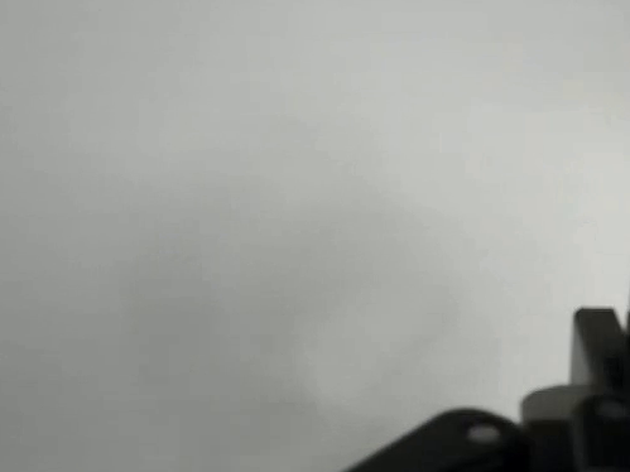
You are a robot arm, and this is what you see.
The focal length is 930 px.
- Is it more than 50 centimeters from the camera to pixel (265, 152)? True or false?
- false
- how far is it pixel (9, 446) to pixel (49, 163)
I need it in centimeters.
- roughly 6.2 centimeters
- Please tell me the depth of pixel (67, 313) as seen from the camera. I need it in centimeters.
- roughly 21.3 centimeters
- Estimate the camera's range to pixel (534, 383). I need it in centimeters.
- roughly 23.8 centimeters
